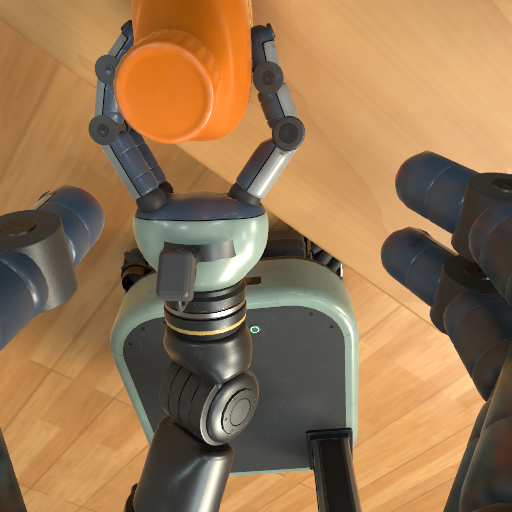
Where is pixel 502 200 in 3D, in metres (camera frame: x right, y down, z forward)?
(0.051, -0.011, 0.093)

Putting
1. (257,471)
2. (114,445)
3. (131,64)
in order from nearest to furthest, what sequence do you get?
1. (131,64)
2. (257,471)
3. (114,445)

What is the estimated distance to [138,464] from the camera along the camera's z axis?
1523 mm

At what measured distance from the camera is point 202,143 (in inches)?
17.25

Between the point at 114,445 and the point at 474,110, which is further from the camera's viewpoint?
the point at 114,445

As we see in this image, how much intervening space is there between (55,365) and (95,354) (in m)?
0.13

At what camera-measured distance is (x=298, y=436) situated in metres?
1.01

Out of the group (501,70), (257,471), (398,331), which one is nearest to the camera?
(501,70)

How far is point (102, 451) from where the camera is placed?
1482mm

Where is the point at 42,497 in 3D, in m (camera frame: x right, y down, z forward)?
(-0.778, 0.880, 1.641)

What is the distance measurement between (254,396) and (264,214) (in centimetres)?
14.2

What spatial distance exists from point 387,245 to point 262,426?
93.8cm

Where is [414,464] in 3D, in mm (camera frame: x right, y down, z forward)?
(534, 702, 1516)

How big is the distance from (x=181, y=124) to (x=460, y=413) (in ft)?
4.78

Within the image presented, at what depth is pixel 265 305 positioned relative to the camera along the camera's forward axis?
0.80 meters

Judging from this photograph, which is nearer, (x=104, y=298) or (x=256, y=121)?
(x=256, y=121)

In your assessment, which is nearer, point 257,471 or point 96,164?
point 96,164

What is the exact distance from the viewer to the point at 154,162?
302 mm

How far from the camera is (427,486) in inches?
62.61

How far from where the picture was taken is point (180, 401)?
33.0 cm

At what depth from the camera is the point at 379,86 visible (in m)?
0.41

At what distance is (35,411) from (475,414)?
1338mm

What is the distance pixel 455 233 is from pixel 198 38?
139 mm
